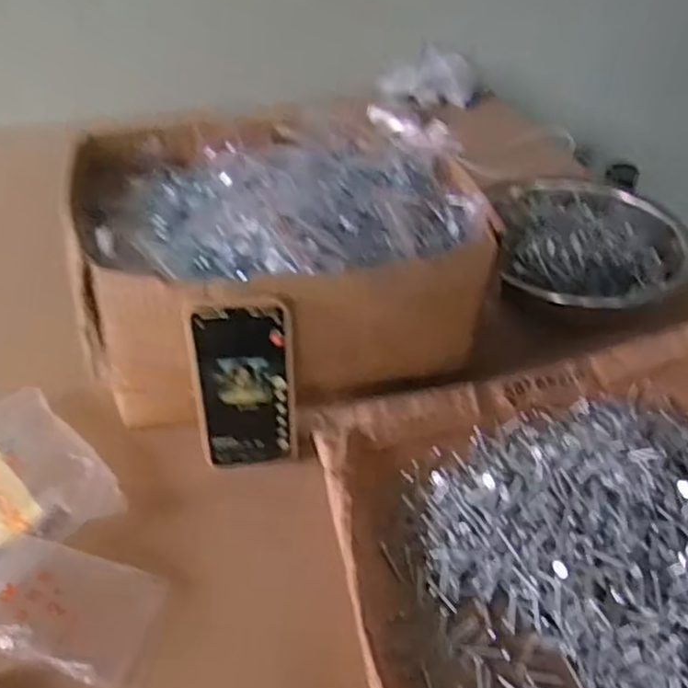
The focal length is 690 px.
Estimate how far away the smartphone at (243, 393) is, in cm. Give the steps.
Edge pixels: (239, 302), (249, 465)
Actual size across the view: about 13.5 cm
Apparent size = sqrt((249 - 239)^2 + (465 - 302)^2) = 163 px
Depth = focal length * actual size / apparent size = 690 * 13.5 / 163 = 57.1 cm
